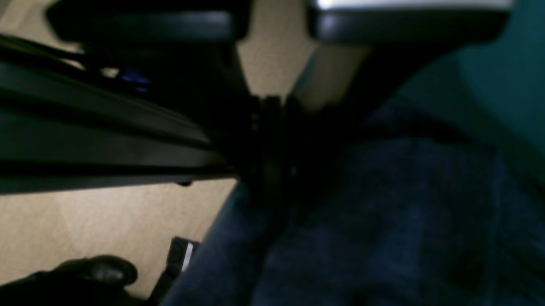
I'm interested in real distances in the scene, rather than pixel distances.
est. distance the spot at pixel column 22, row 223 to the spot at pixel column 270, row 3: 136.0 centimetres
3D dist the spot at pixel column 122, row 225 to the spot at pixel column 296, row 5: 110.9 centimetres
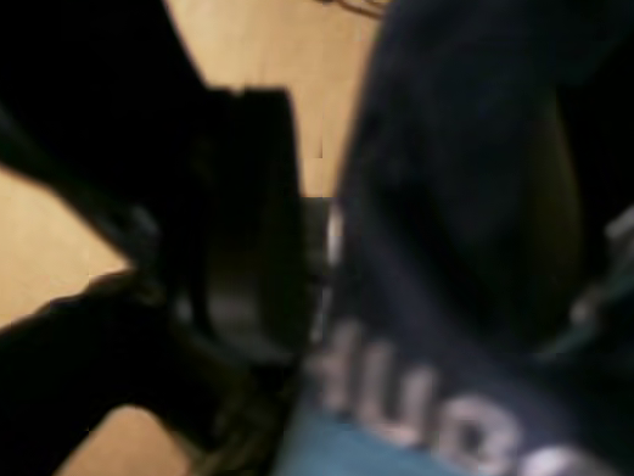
est. distance the spot at pixel column 297, row 42 to the spot at pixel column 324, row 152: 18.2 centimetres
3D dist the spot at pixel column 376, row 458 to the spot at pixel column 1, row 228: 123.3 centimetres
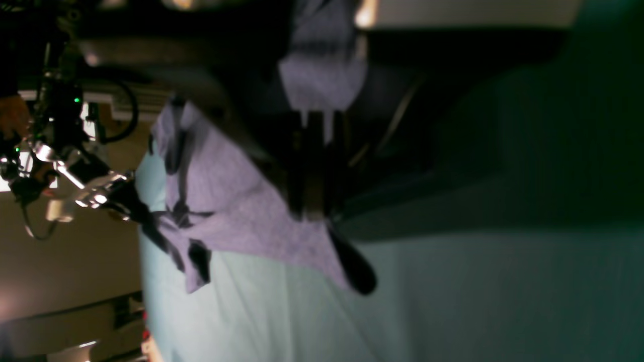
est. distance the spot at pixel column 546, row 305 to the spot at pixel column 529, row 232: 2.9 centimetres
3D dist the spot at pixel column 570, row 157 to the spot at pixel column 274, row 292: 26.3 centimetres
